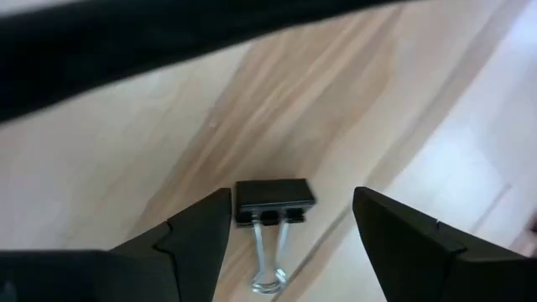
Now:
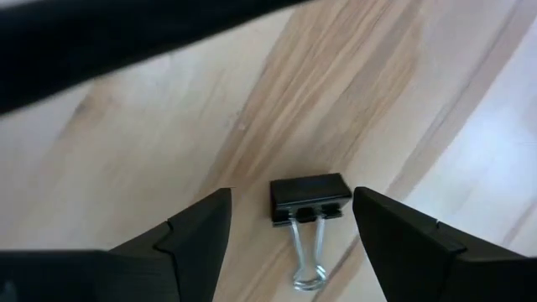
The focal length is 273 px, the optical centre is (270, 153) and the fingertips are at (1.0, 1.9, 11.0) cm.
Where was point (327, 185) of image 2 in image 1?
[293, 190]
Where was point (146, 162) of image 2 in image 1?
[108, 154]
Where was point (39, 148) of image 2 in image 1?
out of view
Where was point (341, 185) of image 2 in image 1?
[307, 191]
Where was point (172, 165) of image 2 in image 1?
[135, 160]
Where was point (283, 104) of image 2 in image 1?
[256, 105]
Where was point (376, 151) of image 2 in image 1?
[343, 159]
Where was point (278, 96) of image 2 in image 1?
[252, 97]
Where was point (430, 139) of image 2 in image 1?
[398, 150]
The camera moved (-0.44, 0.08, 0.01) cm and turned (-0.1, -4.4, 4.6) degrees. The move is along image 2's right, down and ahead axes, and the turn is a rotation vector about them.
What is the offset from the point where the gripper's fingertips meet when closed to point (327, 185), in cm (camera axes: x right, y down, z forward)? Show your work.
In image 1: (293, 190)
Lens distortion: small
Without the rotation = (293, 190) rotated by (0.1, 4.4, -4.6) degrees = (317, 187)
Parallax in x = 317 - 327 = -10 px
Pixels from centre = 317 - 270 = 47 px
Depth = (focal length * move right - pixels from centre * move ahead) / parallax = (273 * (-0.44) - 47 * 0.01) / (-10) = (-120.12 - 0.47) / (-10) = -120.59 / (-10) = 12.1 cm
Right of the camera = (x - centre x) * depth / focal length = (327 - 270) * 12.1 / 273 = 2.5 cm
Down from the camera = (y - centre y) * depth / focal length = (185 - 153) * 12.1 / 273 = 1.4 cm
From the fingertips = (right, down, depth) - fingertips = (2.5, 1.4, 12.1) - (1.0, 1.9, 11.0) = (1.5, -0.5, 1.1) cm
Between the fingers? maybe
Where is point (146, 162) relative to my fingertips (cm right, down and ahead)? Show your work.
In image 1: (108, 154)
Lens distortion: small
Without the rotation = (108, 154) rotated by (0.1, 4.4, -4.6) degrees = (136, 165)
Parallax in x = 136 - 146 = -10 px
Pixels from centre = 136 - 270 = -134 px
Depth = (focal length * move right - pixels from centre * move ahead) / parallax = (273 * (-0.44) - (-134) * 0.01) / (-10) = (-120.12 - (-1.34)) / (-10) = -118.78 / (-10) = 11.9 cm
Right of the camera = (x - centre x) * depth / focal length = (146 - 270) * 11.9 / 273 = -5.4 cm
Down from the camera = (y - centre y) * depth / focal length = (162 - 153) * 11.9 / 273 = 0.4 cm
From the fingertips = (right, down, depth) - fingertips = (-5.4, 0.4, 11.9) - (1.0, 1.9, 11.0) = (-6.4, -1.5, 0.9) cm
Between the fingers? no
